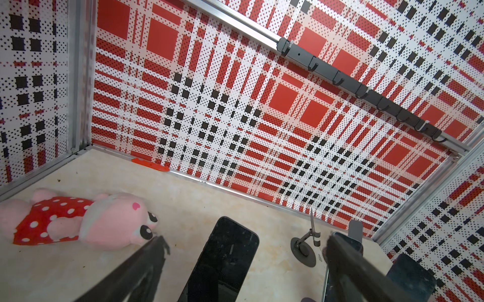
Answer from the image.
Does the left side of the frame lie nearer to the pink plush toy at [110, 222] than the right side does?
yes
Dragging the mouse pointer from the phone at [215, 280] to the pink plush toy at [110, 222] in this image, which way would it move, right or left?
left
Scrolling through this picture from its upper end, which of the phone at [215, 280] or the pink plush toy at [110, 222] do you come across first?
the pink plush toy
